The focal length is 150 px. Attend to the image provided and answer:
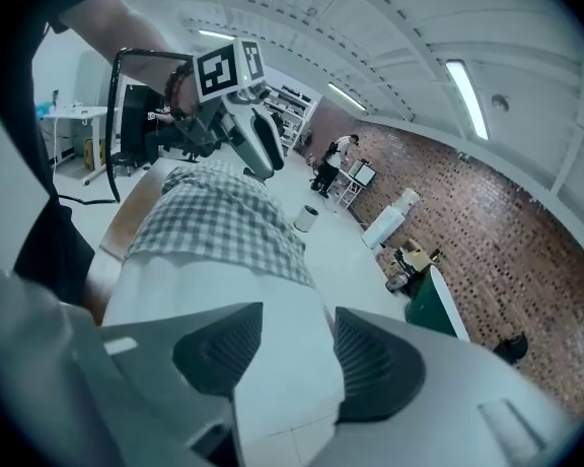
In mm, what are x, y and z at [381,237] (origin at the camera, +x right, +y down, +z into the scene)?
(1678, 73, 2616)

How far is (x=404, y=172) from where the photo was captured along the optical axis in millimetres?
2689

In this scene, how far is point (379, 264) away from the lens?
2451 millimetres

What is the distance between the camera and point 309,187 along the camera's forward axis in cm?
385.7

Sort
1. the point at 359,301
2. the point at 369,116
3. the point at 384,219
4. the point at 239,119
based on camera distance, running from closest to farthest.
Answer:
1. the point at 239,119
2. the point at 359,301
3. the point at 384,219
4. the point at 369,116

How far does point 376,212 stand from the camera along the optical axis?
319.2cm

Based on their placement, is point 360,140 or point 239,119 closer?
point 239,119

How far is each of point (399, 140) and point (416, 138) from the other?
1.406 ft

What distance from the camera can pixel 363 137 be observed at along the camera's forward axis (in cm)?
396.5

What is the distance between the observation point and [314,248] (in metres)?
2.001

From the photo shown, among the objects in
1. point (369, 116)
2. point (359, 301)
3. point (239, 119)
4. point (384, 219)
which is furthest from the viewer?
point (369, 116)

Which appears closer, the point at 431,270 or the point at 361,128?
the point at 431,270

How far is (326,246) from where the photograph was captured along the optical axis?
7.115 ft

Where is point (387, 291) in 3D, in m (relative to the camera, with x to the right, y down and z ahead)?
(1.421, 0.887, 1.986)

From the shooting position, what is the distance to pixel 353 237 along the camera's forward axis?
281.6 cm

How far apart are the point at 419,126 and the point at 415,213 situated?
214.4cm

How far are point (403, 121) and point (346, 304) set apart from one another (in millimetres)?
4387

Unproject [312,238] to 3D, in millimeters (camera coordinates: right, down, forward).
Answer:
(293, 65, 2166)

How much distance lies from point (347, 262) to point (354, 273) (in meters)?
0.196

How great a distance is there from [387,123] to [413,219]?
289.1 cm

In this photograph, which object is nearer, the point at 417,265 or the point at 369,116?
the point at 417,265

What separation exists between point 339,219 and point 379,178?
1543 millimetres

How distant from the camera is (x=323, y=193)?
383.2cm
